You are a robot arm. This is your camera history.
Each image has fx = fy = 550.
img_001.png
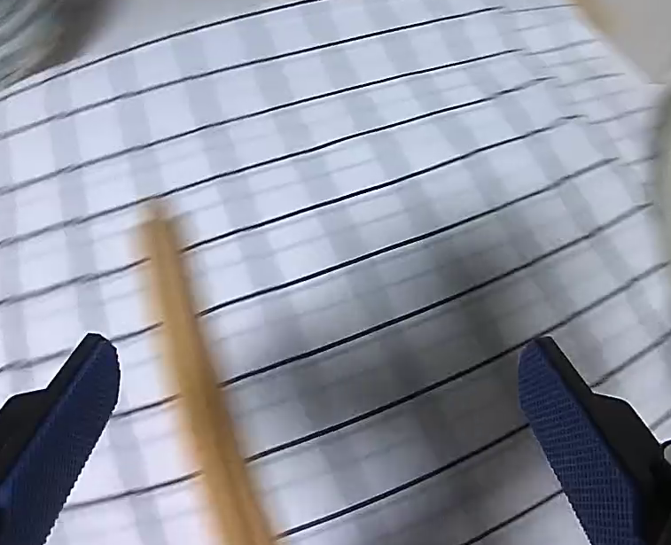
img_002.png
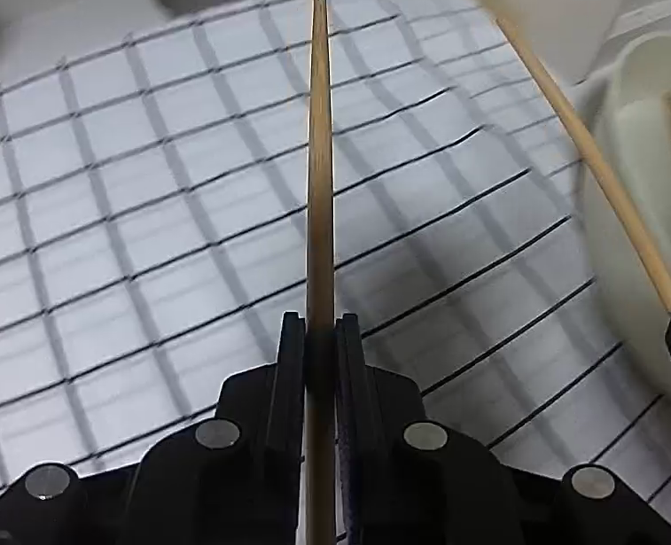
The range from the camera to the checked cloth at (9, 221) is 26 cm.
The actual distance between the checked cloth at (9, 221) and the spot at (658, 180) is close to 39 cm.
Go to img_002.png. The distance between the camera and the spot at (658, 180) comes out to 30 cm.
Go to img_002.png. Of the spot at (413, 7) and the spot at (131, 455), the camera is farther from the spot at (413, 7).
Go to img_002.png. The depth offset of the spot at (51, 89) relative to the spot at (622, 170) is 7 cm.
